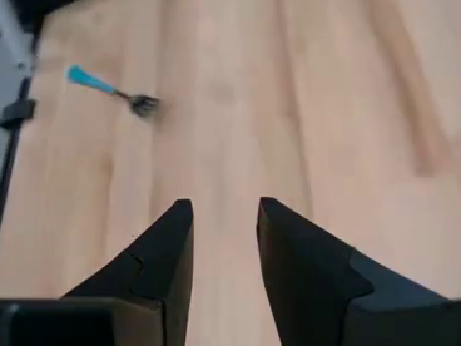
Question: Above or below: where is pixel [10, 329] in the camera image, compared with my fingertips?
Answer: Below.

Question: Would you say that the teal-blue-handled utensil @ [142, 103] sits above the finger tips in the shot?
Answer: Yes.

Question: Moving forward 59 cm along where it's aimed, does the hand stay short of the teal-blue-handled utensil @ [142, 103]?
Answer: No.

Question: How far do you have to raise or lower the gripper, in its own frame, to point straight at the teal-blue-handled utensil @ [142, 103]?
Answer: 5.1 cm down.

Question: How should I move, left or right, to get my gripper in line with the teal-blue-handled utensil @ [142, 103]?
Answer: left

